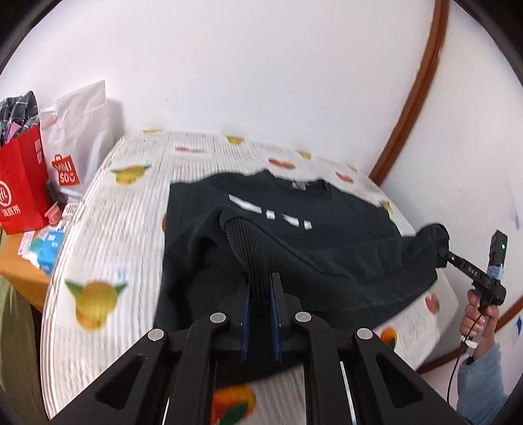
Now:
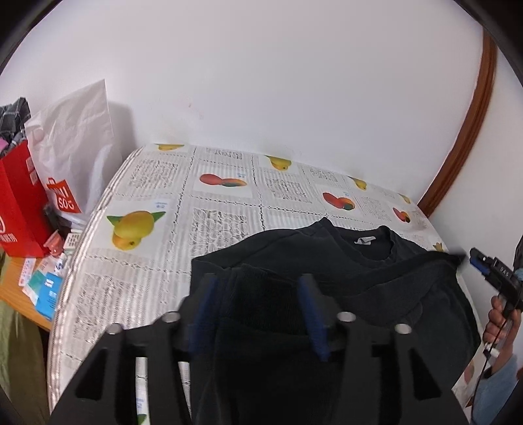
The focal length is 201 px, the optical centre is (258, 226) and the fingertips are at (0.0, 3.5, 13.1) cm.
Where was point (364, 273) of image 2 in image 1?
[298, 204]
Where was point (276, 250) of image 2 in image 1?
[225, 184]
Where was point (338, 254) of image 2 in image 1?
[275, 190]
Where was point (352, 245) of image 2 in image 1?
[288, 186]
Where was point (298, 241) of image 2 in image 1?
[242, 179]
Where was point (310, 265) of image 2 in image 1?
[251, 196]
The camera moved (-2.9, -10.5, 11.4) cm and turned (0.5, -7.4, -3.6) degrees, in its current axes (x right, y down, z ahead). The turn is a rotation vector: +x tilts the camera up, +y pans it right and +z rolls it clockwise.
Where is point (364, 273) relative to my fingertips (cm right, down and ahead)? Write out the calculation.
In image 1: (298, 204)
Lens distortion: too large to triangulate
Depth by eye ≈ 24.6 cm
Right of the camera ≈ 14.8 cm
Down from the camera ≈ 6.6 cm
Offset = (right, down, depth) − fingertips = (14.8, 6.6, 24.6) − (0.0, 3.5, 13.1) = (14.8, 3.1, 11.5) cm
Between the fingers? no
